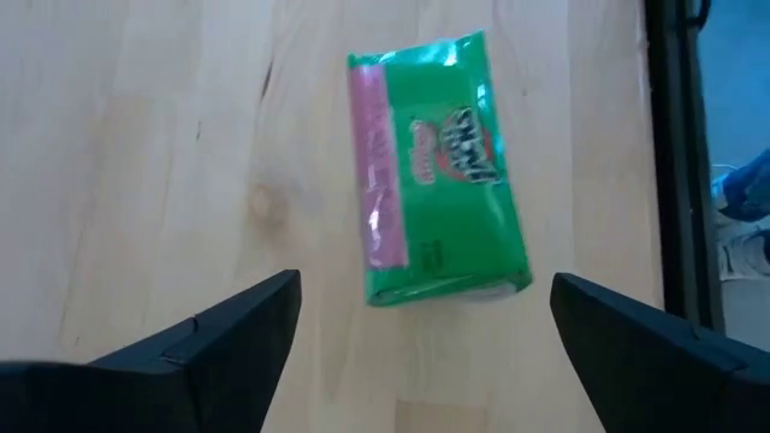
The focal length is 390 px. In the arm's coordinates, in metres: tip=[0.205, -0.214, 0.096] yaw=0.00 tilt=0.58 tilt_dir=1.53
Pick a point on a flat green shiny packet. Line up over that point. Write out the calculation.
Flat green shiny packet: at (438, 167)
Going straight down, the gripper lands at: (424, 288)
Gap right in the image ≈ 0.002 m
Gap up in the image ≈ 0.027 m
Image right, in the arm's axes = (cos(yaw), sin(yaw)) = (cos(0.00), sin(0.00)) = (1.000, 0.000)
Image up, in the arm's axes = (-sin(yaw), cos(yaw)) = (0.000, 1.000)
Move = gap right * image right + gap up * image up = 0.002 * (1.000, 0.000) + 0.027 * (0.000, 1.000) = (0.002, 0.027) m
Target = tip + move = (0.205, -0.214) + (0.002, 0.027) = (0.207, -0.187) m
Distance to move = sqrt(0.002^2 + 0.027^2) = 0.027 m
Already lined up (within 0.02 m)? 0.027 >= 0.02, so no
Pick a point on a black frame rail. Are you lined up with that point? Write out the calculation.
Black frame rail: at (674, 156)
Going straight down, the gripper lands at: (424, 288)
Gap right in the image ≈ 0.158 m
Gap up in the image ≈ 0.079 m
Image right, in the arm's axes = (cos(yaw), sin(yaw)) = (cos(0.00), sin(0.00)) = (1.000, 0.000)
Image up, in the arm's axes = (-sin(yaw), cos(yaw)) = (0.000, 1.000)
Move = gap right * image right + gap up * image up = 0.158 * (1.000, 0.000) + 0.079 * (0.000, 1.000) = (0.158, 0.079) m
Target = tip + move = (0.205, -0.214) + (0.158, 0.079) = (0.363, -0.135) m
Distance to move = sqrt(0.158^2 + 0.079^2) = 0.177 m
Lined up (within 0.02 m)? 0.177 >= 0.02, so no
